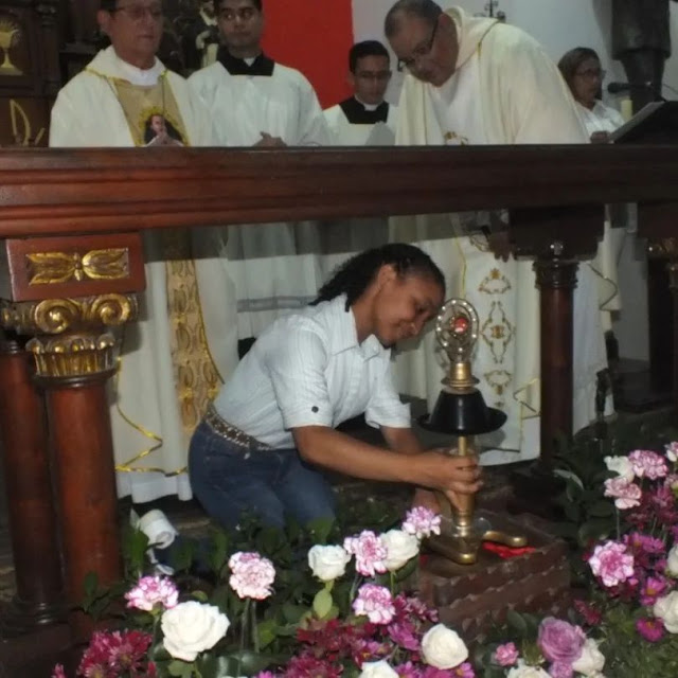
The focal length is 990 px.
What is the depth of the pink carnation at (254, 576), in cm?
171.7
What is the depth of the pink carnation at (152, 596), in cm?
169.2
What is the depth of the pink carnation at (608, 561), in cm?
201.4
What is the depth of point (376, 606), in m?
1.714
